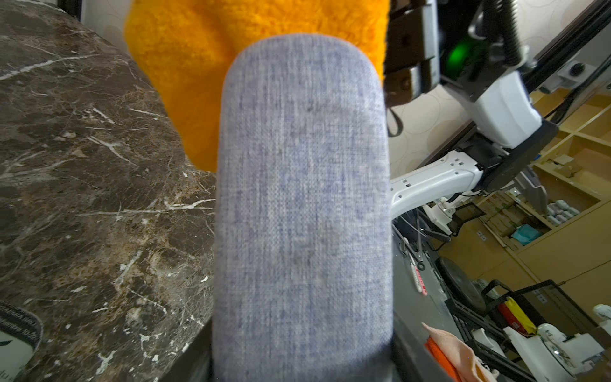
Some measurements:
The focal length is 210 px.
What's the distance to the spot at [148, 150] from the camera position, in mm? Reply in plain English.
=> The spot at [148, 150] has a depth from the camera of 358 millimeters.
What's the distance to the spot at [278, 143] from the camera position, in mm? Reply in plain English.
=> The spot at [278, 143] has a depth from the camera of 68 millimeters.
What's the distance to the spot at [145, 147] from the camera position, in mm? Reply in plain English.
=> The spot at [145, 147] has a depth from the camera of 358 millimeters.
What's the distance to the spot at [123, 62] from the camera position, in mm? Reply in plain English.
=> The spot at [123, 62] has a depth from the camera of 485 millimeters.
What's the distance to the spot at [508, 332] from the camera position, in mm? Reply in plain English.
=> The spot at [508, 332] has a depth from the camera of 718 millimeters.
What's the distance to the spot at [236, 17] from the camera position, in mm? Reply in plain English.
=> The spot at [236, 17] has a depth from the camera of 77 millimeters.
